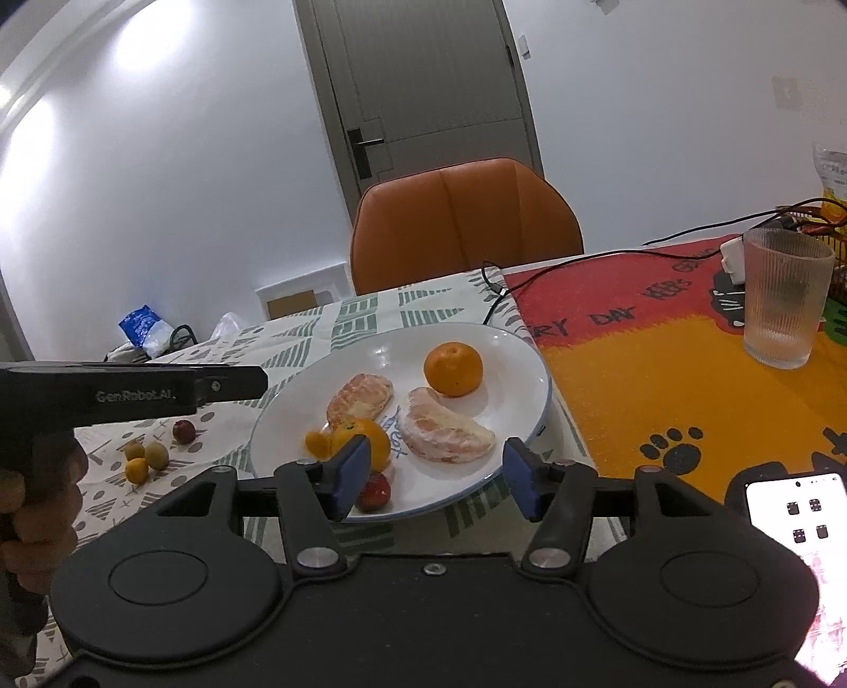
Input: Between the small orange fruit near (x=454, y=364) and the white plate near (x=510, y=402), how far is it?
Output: about 5.1 centimetres
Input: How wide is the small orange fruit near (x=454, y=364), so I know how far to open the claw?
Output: about 4.4 centimetres
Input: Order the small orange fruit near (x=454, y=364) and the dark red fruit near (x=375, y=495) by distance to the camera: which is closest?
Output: the dark red fruit
